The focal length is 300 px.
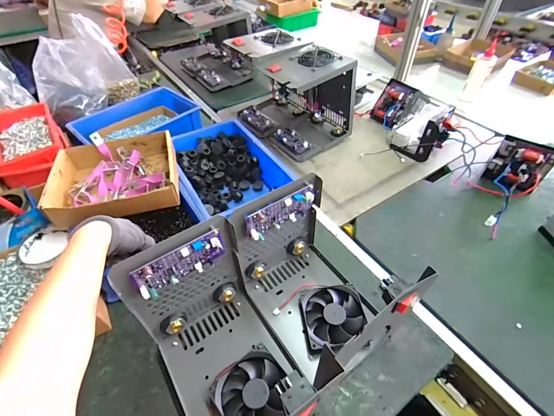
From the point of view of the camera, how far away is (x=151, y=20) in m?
1.37

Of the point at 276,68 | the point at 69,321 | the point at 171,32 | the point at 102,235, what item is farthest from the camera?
the point at 171,32

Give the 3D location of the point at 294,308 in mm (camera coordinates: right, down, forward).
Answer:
(28, 164, 485)

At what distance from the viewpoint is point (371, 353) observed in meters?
0.43

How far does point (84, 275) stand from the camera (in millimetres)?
352

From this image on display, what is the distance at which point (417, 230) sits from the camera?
0.60 m

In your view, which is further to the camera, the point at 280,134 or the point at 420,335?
the point at 280,134

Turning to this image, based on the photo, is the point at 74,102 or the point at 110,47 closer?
the point at 74,102

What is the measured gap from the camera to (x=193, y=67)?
43.89 inches

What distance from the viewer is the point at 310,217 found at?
51.0 centimetres

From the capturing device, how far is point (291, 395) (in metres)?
0.25

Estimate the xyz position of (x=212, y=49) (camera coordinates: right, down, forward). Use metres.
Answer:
(-0.259, -0.639, 1.199)

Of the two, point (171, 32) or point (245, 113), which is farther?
point (171, 32)

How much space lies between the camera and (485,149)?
2.510ft

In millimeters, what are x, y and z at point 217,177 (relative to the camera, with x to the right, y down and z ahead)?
(-134, -69, 670)

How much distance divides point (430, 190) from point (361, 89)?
18.28 inches

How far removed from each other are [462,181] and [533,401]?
1.385 feet

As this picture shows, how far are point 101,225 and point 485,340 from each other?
0.58 m

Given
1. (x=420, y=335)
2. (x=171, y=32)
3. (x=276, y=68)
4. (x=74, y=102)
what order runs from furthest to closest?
(x=171, y=32)
(x=74, y=102)
(x=276, y=68)
(x=420, y=335)

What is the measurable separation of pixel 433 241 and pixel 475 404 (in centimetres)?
26.5

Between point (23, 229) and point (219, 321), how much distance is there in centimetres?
38.8

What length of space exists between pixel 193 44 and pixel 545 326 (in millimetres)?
1639

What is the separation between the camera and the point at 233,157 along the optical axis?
2.308 feet
